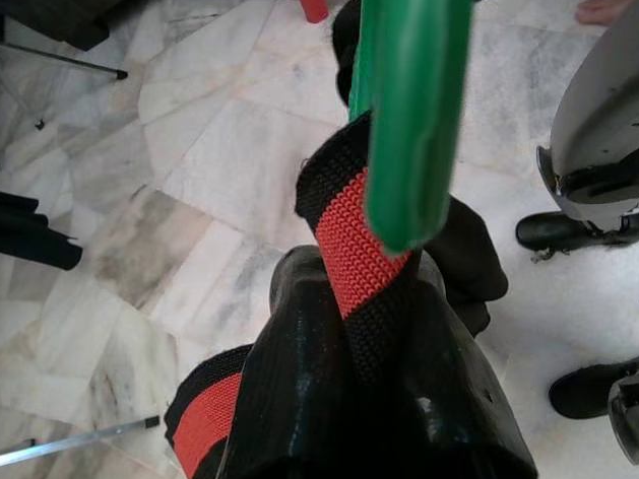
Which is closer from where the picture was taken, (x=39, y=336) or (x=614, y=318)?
(x=614, y=318)

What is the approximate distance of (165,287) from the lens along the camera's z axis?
105.5 centimetres

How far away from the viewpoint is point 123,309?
109.2 cm

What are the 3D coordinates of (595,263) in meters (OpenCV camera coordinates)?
(0.459, 0.040, 0.672)

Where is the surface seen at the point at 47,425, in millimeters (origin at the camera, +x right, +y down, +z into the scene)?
(-737, 505, 1107)

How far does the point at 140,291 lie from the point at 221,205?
0.319m

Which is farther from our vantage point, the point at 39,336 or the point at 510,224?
the point at 39,336

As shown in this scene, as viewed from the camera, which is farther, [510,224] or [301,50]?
[301,50]

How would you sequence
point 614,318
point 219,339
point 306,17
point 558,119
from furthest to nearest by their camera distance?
point 306,17, point 219,339, point 614,318, point 558,119

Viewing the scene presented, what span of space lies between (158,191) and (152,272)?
0.755 ft

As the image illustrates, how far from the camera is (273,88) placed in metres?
1.080

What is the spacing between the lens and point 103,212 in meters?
1.208

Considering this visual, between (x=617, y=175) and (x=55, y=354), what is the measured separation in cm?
134.0

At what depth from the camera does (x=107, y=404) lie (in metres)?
1.041

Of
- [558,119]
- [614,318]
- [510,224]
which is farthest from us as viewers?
[510,224]

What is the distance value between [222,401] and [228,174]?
1.007 m

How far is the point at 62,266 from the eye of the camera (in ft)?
3.560

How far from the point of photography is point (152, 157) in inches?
46.63

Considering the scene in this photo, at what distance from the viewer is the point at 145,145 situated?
3.961 ft

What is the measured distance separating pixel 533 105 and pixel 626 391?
594mm

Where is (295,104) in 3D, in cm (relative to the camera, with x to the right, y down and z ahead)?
(-6.2, -34.6, 104.3)

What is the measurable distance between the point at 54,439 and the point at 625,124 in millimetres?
1365

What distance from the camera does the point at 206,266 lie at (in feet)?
3.350
